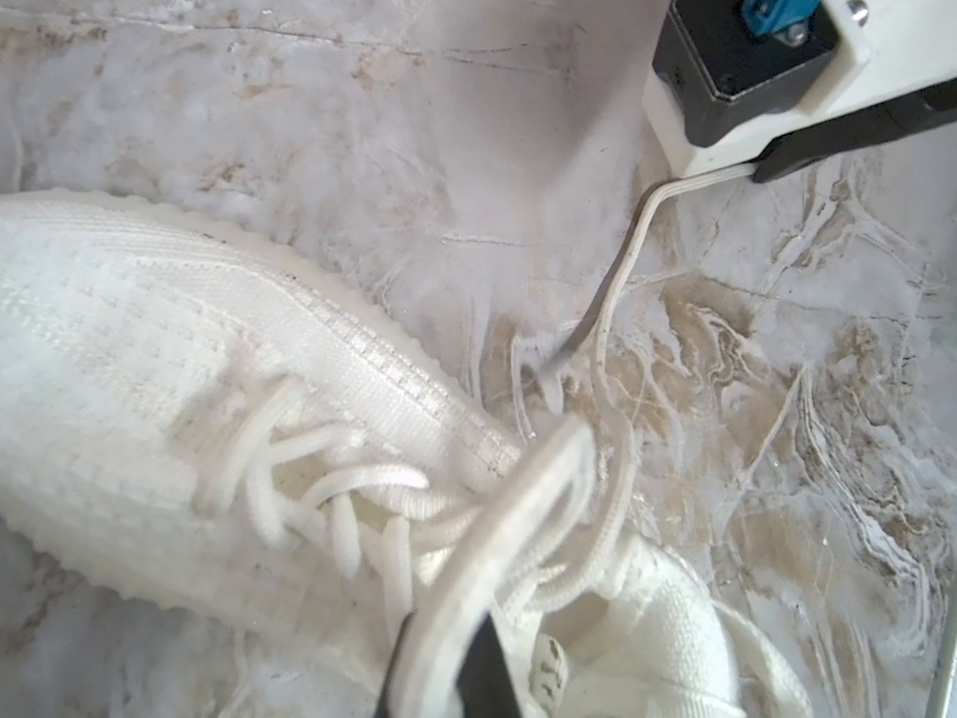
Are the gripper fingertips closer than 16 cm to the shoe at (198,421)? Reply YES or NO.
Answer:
YES
